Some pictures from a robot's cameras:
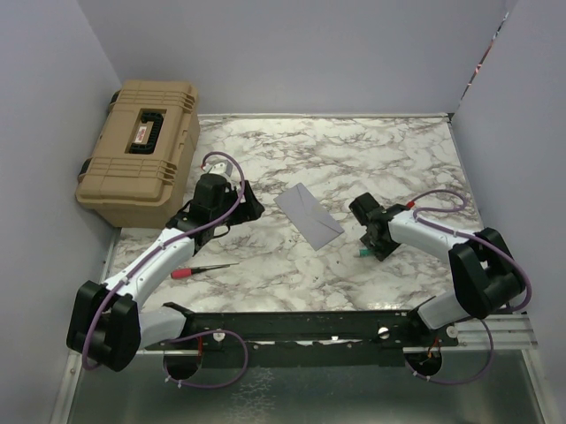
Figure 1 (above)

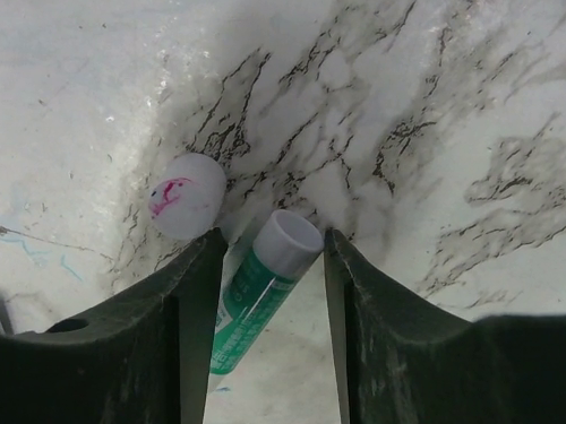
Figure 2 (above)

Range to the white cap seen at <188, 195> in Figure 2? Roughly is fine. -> 0.13 metres.
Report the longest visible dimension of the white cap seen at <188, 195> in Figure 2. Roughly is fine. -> 0.03 metres.
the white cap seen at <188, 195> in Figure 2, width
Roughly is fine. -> 0.02 metres.
